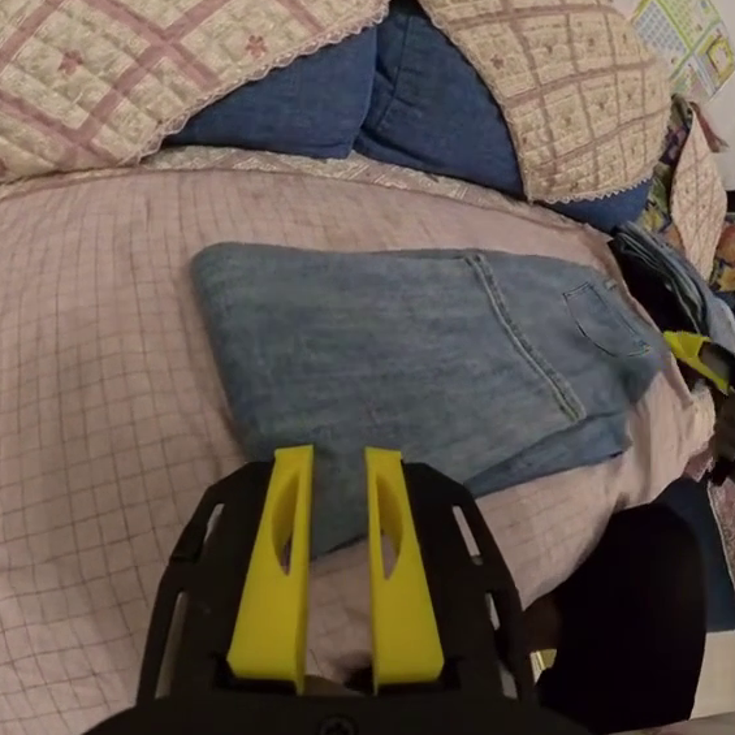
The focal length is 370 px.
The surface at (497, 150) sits 65.5 centimetres from the camera.
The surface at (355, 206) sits 49.1 centimetres from the camera.
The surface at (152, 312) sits 28.5 centimetres from the camera.
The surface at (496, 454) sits 31.8 centimetres from the camera.
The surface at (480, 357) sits 38.2 centimetres from the camera.
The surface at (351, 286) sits 34.6 centimetres from the camera.
